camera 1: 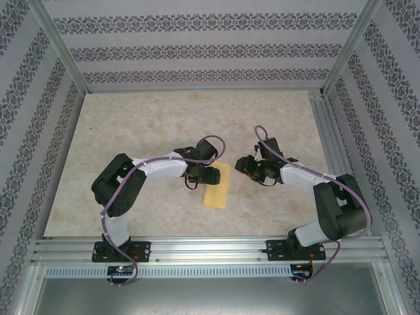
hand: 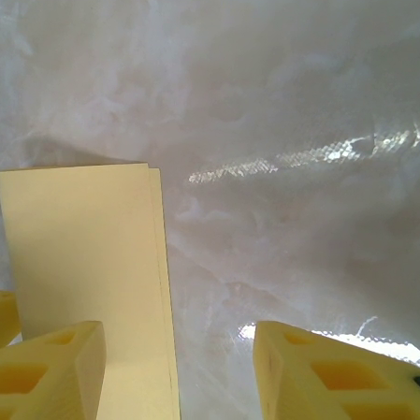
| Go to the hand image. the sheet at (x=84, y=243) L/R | Left. |
